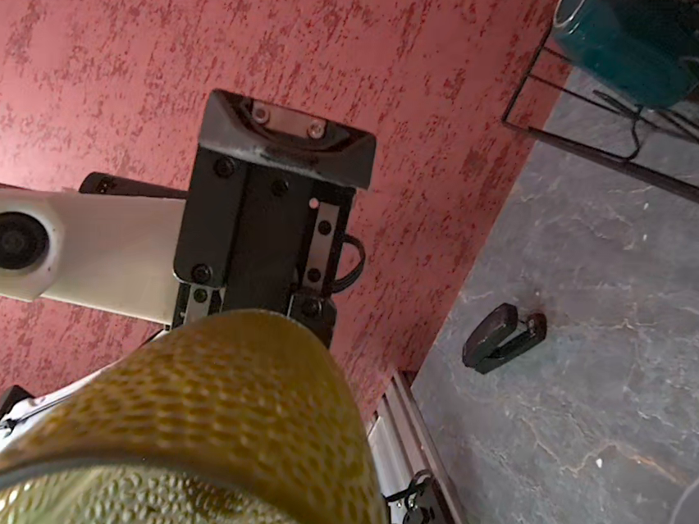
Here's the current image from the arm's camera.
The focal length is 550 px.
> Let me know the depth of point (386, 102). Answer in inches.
28.2 inches
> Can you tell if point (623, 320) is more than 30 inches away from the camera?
no
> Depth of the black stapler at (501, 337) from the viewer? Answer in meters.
0.560 meters
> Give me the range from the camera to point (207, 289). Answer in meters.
0.226 meters
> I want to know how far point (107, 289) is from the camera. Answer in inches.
9.2 inches
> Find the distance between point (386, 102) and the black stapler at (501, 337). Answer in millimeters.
328 millimeters
